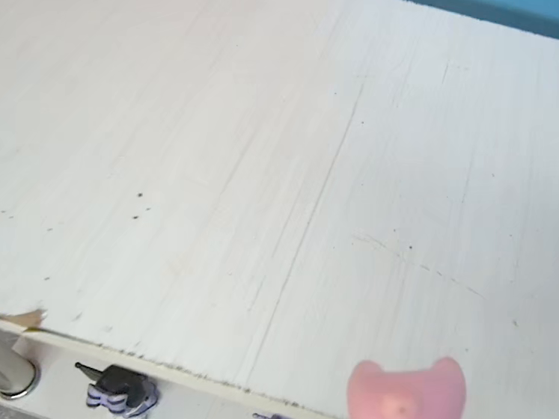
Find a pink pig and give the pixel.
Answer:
(404, 410)

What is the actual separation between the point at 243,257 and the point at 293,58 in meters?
0.099

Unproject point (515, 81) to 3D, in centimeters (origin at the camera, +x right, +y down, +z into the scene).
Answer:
(11.3, -5.8, 22.1)

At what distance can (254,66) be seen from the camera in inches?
9.35

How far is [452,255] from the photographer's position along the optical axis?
0.583 feet

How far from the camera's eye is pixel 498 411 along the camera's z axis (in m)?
0.148

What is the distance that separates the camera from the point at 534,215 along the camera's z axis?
0.182 metres

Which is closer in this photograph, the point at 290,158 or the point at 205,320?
the point at 205,320

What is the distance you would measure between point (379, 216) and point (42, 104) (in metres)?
0.144

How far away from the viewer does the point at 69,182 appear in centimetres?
21.2

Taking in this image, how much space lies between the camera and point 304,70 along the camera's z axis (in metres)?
0.235

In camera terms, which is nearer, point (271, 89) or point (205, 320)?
point (205, 320)

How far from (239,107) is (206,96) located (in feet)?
0.050

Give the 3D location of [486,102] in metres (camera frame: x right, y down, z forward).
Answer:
(0.095, -0.046, 0.215)

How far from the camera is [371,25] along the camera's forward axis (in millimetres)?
248

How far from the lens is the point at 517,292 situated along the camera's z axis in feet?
0.548

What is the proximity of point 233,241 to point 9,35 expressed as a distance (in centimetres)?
14.7

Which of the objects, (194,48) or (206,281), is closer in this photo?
(206,281)
